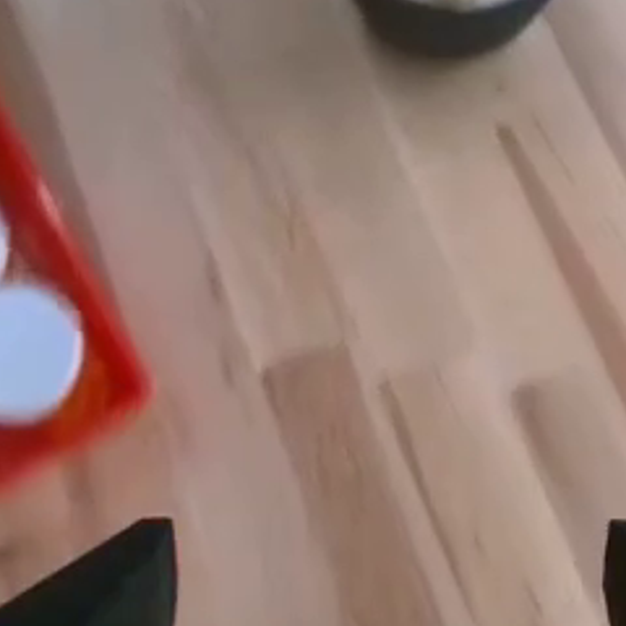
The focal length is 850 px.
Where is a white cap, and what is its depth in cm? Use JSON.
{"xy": [14, 337], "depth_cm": 27.9}
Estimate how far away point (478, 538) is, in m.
0.332
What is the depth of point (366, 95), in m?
0.374
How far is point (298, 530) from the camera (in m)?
0.333
